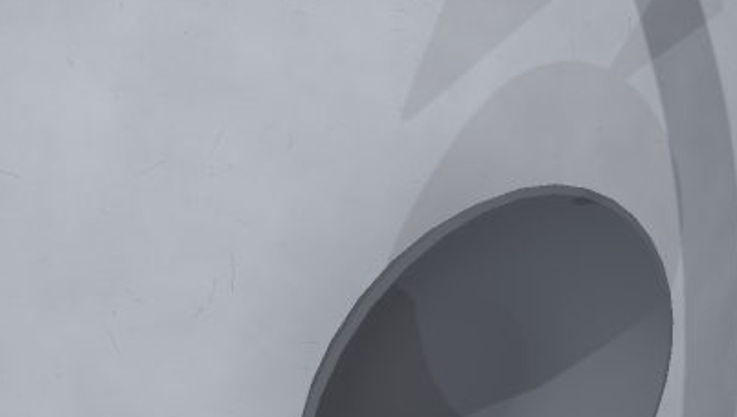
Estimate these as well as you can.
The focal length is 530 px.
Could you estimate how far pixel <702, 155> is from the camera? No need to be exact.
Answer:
The camera is 27 centimetres from pixel <702, 155>.
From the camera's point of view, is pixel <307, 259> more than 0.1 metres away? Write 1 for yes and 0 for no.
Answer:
1
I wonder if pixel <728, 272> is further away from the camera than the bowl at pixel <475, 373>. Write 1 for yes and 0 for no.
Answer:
1
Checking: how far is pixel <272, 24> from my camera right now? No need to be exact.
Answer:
Looks like 17 centimetres.
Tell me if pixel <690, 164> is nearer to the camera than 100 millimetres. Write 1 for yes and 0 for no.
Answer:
0
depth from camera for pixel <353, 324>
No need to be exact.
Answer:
I'd say 14 centimetres.
